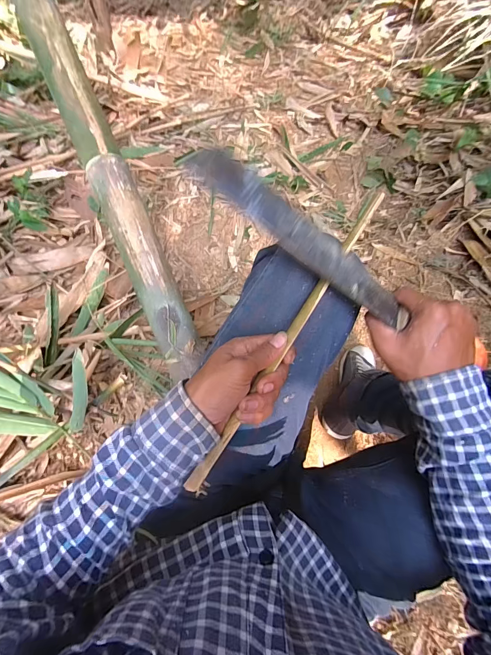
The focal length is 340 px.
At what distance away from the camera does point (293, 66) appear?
1901 mm

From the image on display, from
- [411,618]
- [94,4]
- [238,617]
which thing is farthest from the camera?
[94,4]

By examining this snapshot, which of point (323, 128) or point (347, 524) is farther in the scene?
point (323, 128)

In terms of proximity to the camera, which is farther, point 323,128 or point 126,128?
point 323,128

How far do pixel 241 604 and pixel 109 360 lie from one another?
56.1 cm

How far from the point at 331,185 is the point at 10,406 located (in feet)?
4.239

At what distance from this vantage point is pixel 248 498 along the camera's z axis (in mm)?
384

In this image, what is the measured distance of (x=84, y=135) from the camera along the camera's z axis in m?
0.591

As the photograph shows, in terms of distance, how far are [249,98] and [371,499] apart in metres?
1.946

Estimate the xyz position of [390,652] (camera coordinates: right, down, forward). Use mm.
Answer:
(124, 280, 290)

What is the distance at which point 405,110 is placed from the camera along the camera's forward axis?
4.922 ft

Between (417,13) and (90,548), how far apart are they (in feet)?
7.598

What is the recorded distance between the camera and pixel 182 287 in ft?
3.287

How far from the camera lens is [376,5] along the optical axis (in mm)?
1781

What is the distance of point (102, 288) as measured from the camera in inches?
30.92

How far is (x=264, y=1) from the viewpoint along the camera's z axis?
214.1 centimetres

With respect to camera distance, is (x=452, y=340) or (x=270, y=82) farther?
(x=270, y=82)

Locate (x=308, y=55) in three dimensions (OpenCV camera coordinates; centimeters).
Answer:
(35.4, -153.5, 190.1)

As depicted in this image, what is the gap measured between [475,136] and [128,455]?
1259 millimetres

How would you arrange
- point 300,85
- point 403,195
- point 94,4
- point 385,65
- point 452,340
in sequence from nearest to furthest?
point 452,340 → point 403,195 → point 94,4 → point 385,65 → point 300,85

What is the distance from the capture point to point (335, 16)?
2.034m

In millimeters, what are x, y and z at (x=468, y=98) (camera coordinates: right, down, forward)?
(859, -883, 1300)

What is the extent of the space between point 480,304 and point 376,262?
0.293 metres
